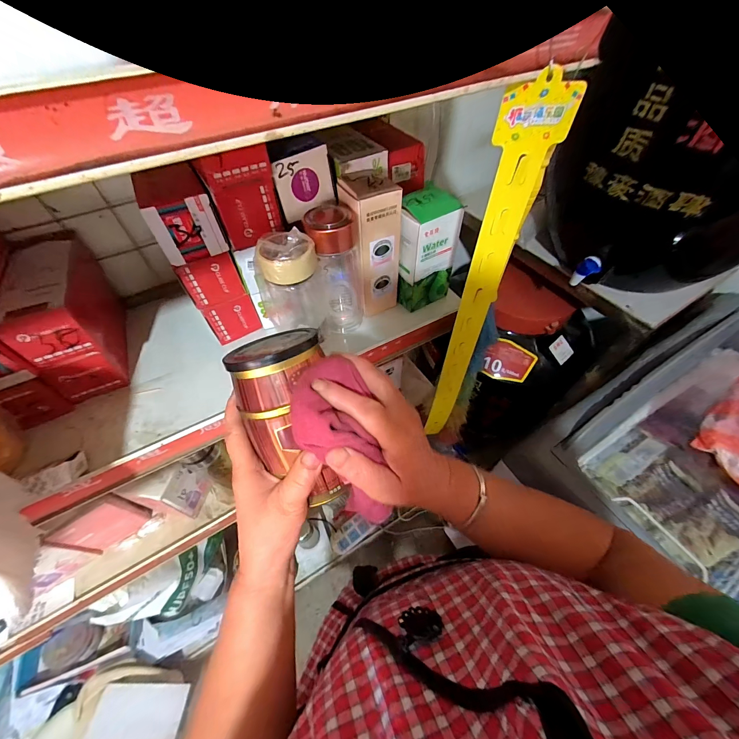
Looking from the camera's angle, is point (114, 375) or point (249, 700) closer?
point (249, 700)

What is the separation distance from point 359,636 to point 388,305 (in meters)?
0.429

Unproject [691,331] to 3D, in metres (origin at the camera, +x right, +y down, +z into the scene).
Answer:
(0.598, -0.070, 0.593)

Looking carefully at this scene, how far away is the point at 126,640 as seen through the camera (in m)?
0.892

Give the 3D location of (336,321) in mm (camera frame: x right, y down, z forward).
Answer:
(-52, -76, 510)

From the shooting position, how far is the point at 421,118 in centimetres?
71.7

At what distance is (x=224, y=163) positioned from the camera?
32.6 cm

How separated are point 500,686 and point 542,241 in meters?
0.741

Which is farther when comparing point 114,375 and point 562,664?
point 114,375

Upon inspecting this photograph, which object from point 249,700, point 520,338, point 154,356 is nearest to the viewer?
point 249,700

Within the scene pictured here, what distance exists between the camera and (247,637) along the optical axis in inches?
9.21

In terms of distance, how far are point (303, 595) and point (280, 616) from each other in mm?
1027

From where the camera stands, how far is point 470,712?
17.0 centimetres

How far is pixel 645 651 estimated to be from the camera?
0.175 m

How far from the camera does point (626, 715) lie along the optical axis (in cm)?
14.7

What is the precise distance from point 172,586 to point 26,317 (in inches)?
28.78

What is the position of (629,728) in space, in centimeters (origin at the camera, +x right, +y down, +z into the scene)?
(11.8, 16.3, 14.3)

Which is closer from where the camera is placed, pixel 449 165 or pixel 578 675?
pixel 578 675

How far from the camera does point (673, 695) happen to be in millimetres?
145

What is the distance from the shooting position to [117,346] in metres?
0.455

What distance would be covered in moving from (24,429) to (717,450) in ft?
3.032

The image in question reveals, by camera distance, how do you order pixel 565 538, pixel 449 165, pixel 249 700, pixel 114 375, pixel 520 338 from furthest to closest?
pixel 520 338 > pixel 449 165 > pixel 114 375 > pixel 565 538 > pixel 249 700

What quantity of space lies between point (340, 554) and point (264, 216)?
1050 millimetres
